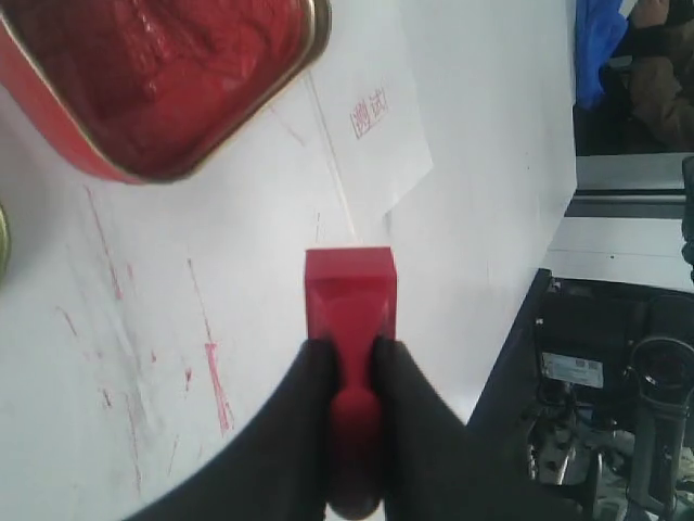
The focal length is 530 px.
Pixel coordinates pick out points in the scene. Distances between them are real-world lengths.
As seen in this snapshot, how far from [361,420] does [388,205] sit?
0.233m

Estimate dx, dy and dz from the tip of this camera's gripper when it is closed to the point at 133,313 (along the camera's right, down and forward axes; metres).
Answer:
(-0.074, -0.006, 0.063)

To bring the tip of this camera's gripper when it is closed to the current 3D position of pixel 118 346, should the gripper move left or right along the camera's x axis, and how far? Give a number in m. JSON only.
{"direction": "left", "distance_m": 0.077}

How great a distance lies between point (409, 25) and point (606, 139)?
123.1 cm

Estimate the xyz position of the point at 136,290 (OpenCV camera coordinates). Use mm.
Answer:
(-71, 18, 183)

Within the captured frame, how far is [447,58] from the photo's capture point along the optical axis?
0.391m

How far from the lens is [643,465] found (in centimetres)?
52.6

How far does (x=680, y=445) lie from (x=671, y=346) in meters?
0.094

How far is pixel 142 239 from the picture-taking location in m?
0.185

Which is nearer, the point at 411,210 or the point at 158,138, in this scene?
the point at 158,138

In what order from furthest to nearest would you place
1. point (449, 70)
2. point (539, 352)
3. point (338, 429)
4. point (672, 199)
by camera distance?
point (672, 199) → point (539, 352) → point (449, 70) → point (338, 429)

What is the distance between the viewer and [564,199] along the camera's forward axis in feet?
2.345

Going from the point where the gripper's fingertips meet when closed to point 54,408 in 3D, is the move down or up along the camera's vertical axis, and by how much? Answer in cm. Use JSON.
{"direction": "down", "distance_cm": 2.0}

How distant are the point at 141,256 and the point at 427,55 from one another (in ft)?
0.834

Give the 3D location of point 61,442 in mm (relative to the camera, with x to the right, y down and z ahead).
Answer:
(-86, 62, 163)

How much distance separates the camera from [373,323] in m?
0.110

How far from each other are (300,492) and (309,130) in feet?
0.691

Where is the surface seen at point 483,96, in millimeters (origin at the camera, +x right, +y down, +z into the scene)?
(117, -119, 455)

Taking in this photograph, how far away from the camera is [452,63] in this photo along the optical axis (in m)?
0.399

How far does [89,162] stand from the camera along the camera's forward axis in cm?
15.6

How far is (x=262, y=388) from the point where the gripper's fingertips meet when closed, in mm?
129

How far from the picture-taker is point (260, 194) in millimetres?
232

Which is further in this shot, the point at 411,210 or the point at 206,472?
the point at 411,210

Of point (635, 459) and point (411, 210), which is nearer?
point (411, 210)

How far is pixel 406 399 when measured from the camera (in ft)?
0.292

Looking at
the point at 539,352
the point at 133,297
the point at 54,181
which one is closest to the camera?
the point at 54,181

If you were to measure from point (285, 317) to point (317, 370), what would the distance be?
0.152 m
